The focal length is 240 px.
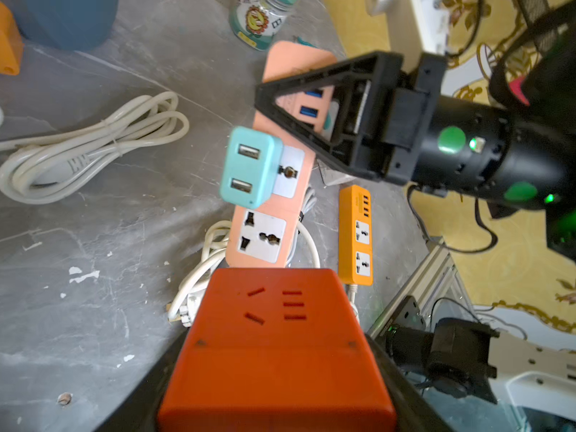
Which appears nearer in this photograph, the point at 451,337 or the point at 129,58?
the point at 129,58

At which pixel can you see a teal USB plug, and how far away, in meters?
(248,166), 0.142 meters

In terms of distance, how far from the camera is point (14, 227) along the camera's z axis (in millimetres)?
198

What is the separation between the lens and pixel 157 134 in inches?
10.93

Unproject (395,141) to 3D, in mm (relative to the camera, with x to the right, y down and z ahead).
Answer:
(55, -36, 128)

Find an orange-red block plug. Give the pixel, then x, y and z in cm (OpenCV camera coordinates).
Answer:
(274, 348), at (-0.4, 3.4, 6.8)

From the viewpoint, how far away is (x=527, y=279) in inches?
21.86

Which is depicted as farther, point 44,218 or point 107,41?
point 107,41

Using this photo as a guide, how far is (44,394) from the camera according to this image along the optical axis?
193 mm

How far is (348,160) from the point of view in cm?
14.6

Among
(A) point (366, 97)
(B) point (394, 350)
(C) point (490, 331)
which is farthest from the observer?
(B) point (394, 350)

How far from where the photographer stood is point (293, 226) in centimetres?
17.0

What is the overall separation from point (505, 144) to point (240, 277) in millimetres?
151

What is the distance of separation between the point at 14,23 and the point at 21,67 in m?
0.037

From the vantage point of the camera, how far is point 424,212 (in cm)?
64.6

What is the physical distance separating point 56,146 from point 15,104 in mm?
74

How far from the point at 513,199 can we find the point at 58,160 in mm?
337

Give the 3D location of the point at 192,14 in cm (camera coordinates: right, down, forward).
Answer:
(-14.4, -28.4, 34.5)

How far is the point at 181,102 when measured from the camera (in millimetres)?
310
